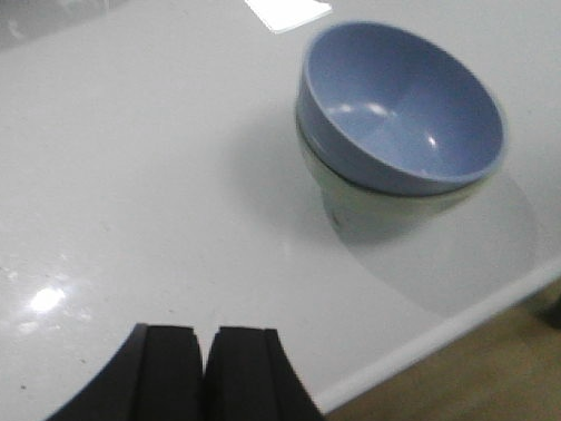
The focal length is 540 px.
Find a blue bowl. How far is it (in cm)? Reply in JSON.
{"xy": [392, 111], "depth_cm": 40.1}
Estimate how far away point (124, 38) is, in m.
0.498
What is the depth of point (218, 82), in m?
0.461
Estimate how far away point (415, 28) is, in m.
0.487
